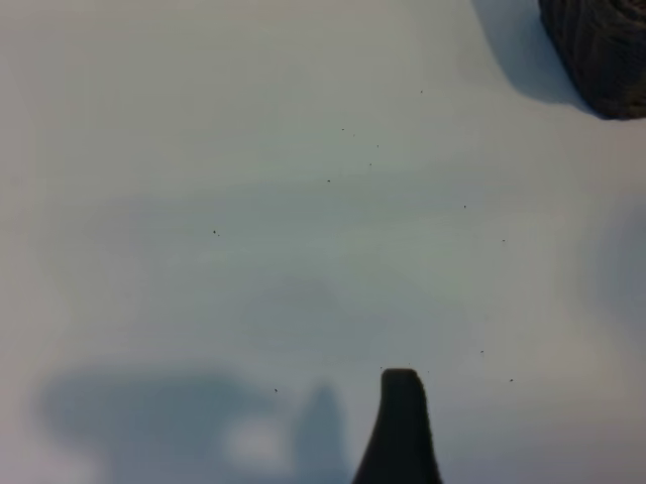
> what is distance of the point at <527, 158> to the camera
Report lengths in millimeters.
405 mm.
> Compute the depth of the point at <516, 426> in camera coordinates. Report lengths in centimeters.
29.1 cm.
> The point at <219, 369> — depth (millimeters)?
304 mm.
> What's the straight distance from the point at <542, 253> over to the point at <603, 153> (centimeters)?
11.5 cm.
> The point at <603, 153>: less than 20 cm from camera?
No.
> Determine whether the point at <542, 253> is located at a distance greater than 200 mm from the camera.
Yes.
